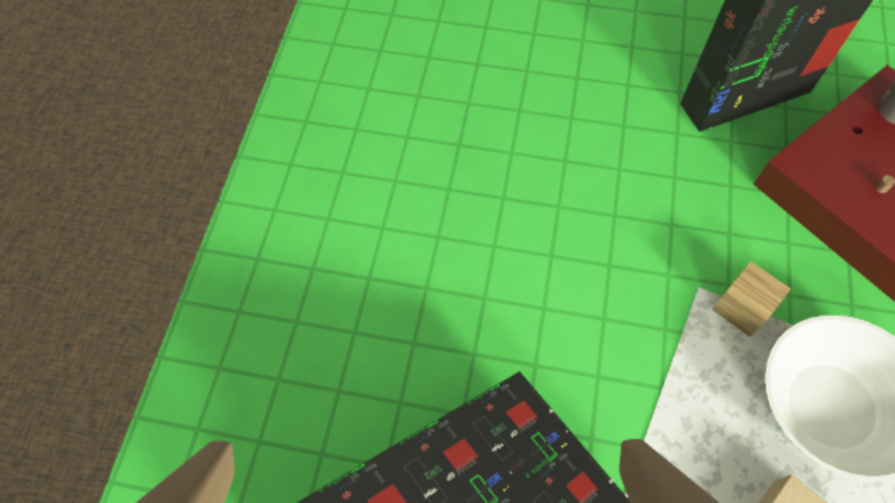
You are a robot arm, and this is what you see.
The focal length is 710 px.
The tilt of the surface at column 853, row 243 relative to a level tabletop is 90 degrees.
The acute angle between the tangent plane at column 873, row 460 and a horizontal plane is 49 degrees.
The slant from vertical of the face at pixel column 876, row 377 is 48 degrees.
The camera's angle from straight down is 27 degrees.
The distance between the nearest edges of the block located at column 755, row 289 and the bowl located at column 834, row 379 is 1.3cm.
